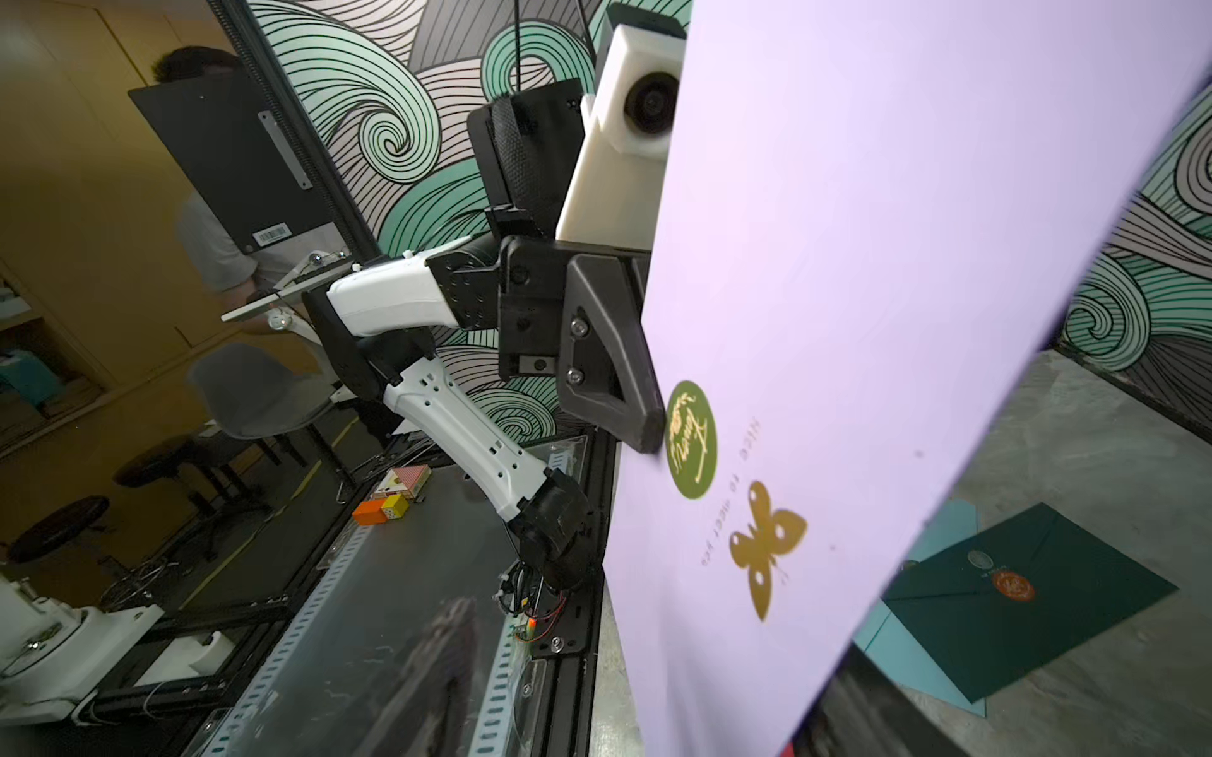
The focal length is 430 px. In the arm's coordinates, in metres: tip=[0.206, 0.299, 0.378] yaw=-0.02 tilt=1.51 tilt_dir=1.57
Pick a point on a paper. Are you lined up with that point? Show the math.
Paper: pixel (911, 151)
Where the gripper would land if lowered vertically: (669, 717)
Offset right in the picture ≈ 0.058 m
Offset up in the picture ≈ -0.004 m
Picture right, in the arm's axes = (cos(yaw), sin(yaw)) = (cos(-0.02), sin(-0.02)) = (1.000, -0.020)
Picture up, in the arm's axes = (-sin(yaw), cos(yaw)) = (0.020, 1.000)
Move = offset right · picture right + offset up · picture up = 0.058 · (1.000, -0.020) + (-0.004) · (0.020, 1.000) = (0.058, -0.005) m
Target = tip + move = (0.206, 0.299) + (0.058, -0.005) = (0.264, 0.294) m
Length of the move = √(0.058² + (-0.005)²) = 0.058 m
Lined up (within 0.02 m)? 0.058 ≥ 0.02, so no
